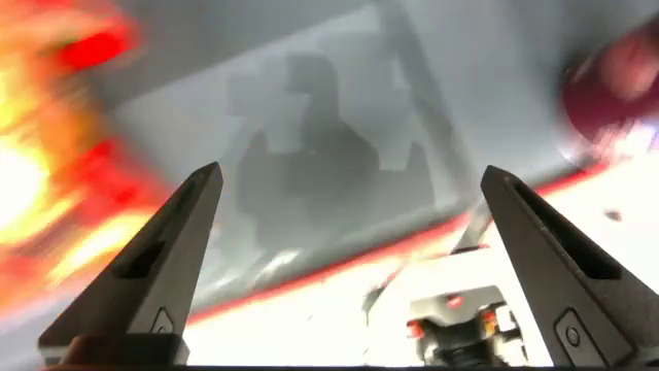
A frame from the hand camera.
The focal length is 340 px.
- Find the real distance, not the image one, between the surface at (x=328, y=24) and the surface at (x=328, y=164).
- 9.1 cm
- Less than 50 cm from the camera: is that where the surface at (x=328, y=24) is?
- yes
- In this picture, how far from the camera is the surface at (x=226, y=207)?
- 21.0 cm
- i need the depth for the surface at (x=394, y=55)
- 21.2 cm
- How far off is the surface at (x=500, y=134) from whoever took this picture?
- 20.4 cm
